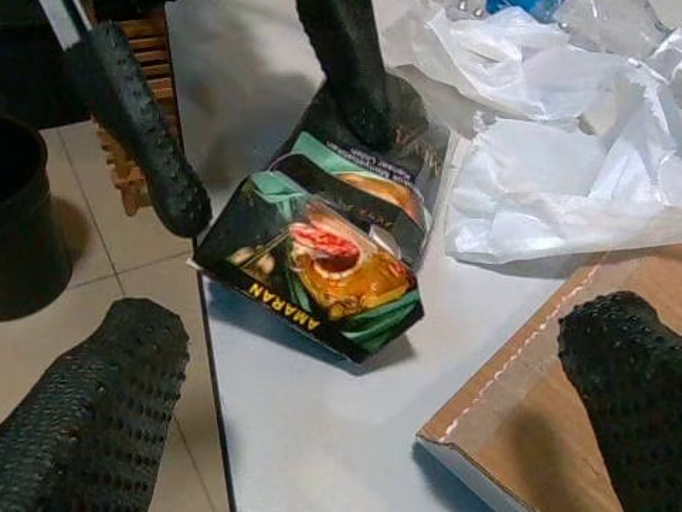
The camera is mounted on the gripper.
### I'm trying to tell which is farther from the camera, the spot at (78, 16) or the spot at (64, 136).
The spot at (64, 136).

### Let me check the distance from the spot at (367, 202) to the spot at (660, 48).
Straight line: 12.6 centimetres.

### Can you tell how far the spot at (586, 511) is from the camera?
Roughly 12.1 centimetres.

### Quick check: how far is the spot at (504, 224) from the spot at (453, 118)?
approx 6.2 centimetres

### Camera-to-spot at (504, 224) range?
18.1 centimetres from the camera.

